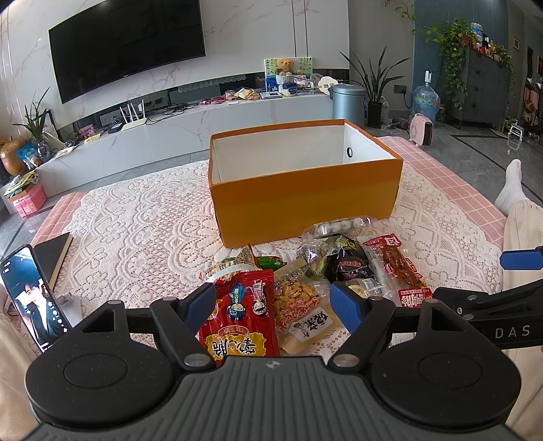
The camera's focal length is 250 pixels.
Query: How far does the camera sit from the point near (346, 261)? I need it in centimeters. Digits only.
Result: 31.2
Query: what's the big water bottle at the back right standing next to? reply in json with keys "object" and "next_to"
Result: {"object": "water bottle", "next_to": "potted plant"}
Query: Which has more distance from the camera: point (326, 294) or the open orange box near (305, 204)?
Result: open orange box near (305, 204)
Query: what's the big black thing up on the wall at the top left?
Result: a tv
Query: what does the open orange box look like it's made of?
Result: cardboard
